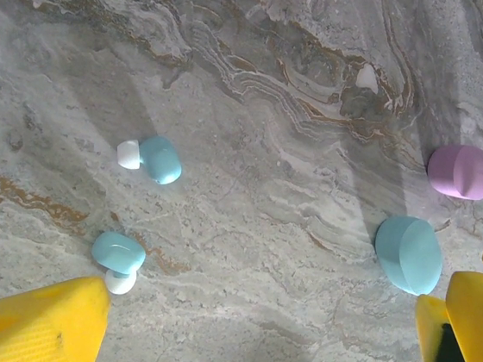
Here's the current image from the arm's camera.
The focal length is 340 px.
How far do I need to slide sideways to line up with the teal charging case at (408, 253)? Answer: Right: 8.9 cm.
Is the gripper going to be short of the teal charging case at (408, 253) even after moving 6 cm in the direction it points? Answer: Yes.
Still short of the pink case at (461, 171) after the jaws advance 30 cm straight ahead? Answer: No.
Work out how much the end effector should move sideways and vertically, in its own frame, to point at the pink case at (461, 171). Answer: Right: 13.8 cm, down: 4.0 cm.
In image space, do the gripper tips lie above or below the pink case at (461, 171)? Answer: Below.
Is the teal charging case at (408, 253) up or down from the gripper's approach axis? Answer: Down.
